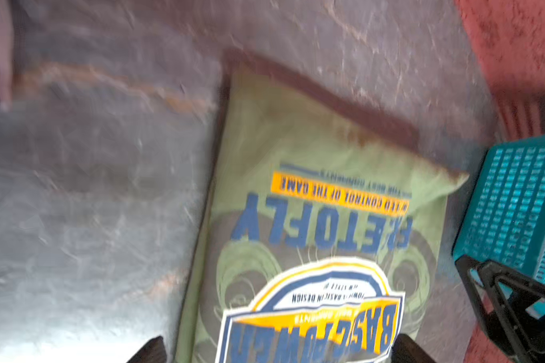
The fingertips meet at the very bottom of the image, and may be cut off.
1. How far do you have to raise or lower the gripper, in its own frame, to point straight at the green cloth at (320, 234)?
down by 2.0cm
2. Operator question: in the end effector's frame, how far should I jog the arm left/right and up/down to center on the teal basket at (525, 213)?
right by 34.5cm; down by 9.7cm
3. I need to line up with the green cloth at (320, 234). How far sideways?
right by 3.1cm
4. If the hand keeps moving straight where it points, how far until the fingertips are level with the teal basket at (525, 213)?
25.9cm
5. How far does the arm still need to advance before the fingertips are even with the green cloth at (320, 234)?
9.9cm
